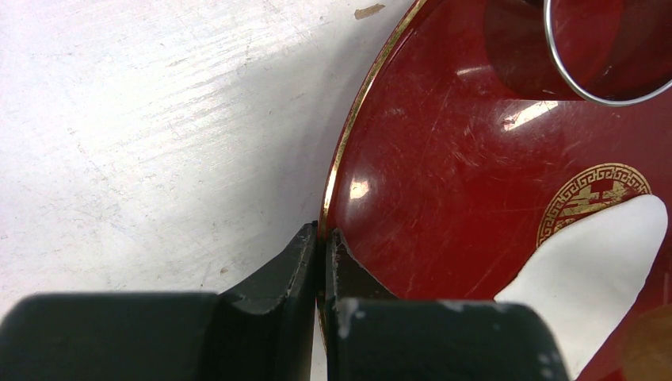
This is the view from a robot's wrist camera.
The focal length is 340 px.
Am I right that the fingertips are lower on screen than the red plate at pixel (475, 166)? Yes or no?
Yes.
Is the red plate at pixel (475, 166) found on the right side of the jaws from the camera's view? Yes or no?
Yes.
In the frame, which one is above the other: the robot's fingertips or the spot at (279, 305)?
The robot's fingertips.
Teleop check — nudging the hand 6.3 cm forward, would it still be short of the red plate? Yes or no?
No.
